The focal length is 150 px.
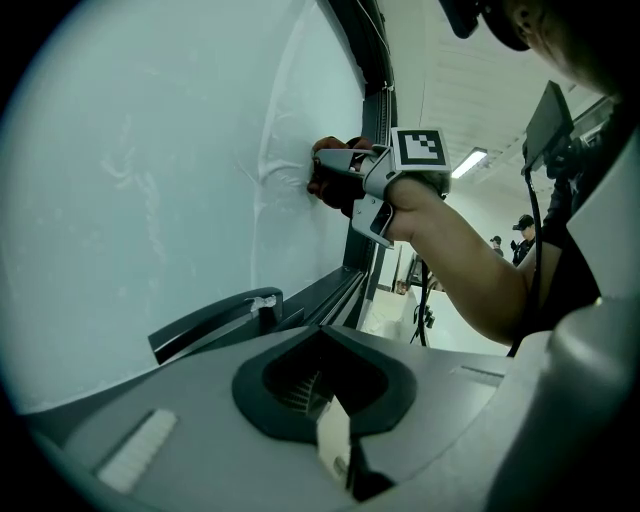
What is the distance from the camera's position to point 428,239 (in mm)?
148

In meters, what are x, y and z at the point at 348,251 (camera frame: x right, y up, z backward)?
(0.097, 0.010, -0.525)

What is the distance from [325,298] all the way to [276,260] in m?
0.132

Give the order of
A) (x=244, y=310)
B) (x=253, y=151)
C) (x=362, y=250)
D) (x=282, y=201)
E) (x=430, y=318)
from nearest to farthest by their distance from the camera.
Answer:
(x=244, y=310) < (x=253, y=151) < (x=282, y=201) < (x=362, y=250) < (x=430, y=318)

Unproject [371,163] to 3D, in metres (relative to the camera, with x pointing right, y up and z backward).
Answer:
(0.064, 0.115, -0.169)

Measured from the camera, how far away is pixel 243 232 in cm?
15.2

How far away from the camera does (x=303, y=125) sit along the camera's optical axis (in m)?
0.191

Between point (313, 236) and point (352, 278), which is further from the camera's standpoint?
point (352, 278)

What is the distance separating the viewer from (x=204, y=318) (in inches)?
3.29

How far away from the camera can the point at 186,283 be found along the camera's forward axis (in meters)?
0.105

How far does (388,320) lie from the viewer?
6.651 ft

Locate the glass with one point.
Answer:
(150, 181)

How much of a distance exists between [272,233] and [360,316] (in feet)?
1.885

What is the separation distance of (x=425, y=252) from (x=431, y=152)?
0.115m

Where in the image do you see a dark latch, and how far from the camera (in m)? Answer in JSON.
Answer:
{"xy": [215, 320], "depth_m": 0.089}

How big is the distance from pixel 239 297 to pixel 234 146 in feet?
0.461

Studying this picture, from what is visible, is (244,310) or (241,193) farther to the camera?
(241,193)

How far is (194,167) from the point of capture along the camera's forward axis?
0.297 ft

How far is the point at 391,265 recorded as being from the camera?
3.406 meters
